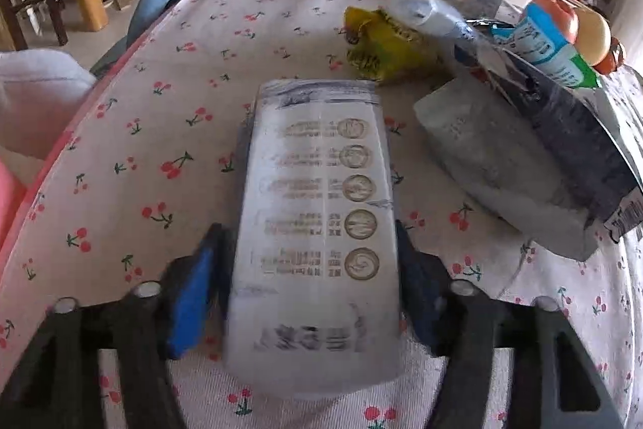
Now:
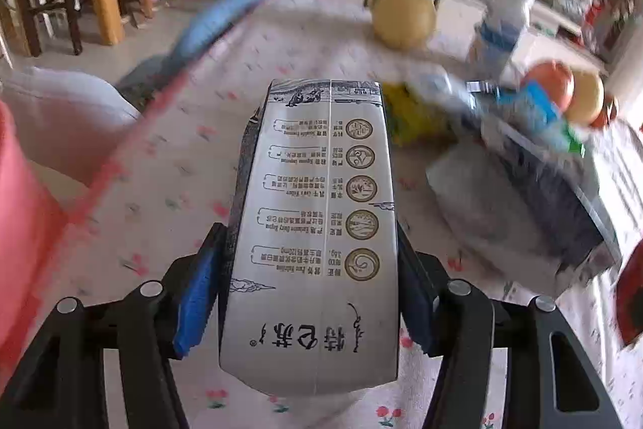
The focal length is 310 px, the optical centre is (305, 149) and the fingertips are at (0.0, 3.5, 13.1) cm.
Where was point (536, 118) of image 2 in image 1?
[541, 45]
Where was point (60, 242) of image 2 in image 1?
[14, 224]
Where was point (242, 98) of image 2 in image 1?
[204, 50]
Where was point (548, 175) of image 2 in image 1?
[564, 104]
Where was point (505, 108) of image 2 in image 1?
[503, 41]
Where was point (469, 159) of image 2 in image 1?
[465, 93]
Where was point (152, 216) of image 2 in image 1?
[101, 183]
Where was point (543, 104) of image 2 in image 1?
[548, 32]
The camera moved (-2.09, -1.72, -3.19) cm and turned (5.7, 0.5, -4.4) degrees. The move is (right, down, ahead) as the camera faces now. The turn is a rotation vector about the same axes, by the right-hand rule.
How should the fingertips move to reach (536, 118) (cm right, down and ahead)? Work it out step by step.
In image 1: (541, 45)
Lens distortion: too large to triangulate
Estimated depth ~ 19.9 cm
Right of the camera ~ 18.7 cm
Down from the camera ~ -2.5 cm
Offset = (right, down, depth) - fingertips = (18.7, -2.5, 19.9) - (0.0, 3.5, 13.1) = (18.7, -6.0, 6.8) cm
Would the fingertips close on that exact spot? no
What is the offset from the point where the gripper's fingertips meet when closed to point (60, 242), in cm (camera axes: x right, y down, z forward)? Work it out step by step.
In image 1: (14, 224)
Lens distortion: too large to triangulate
Estimated depth ~ 14.4 cm
Right of the camera ~ -15.6 cm
Down from the camera ~ 6.0 cm
Offset = (right, down, depth) - fingertips = (-15.6, 6.0, 14.4) - (0.0, 3.5, 13.1) = (-15.6, 2.5, 1.3) cm
Would the fingertips close on that exact spot? no
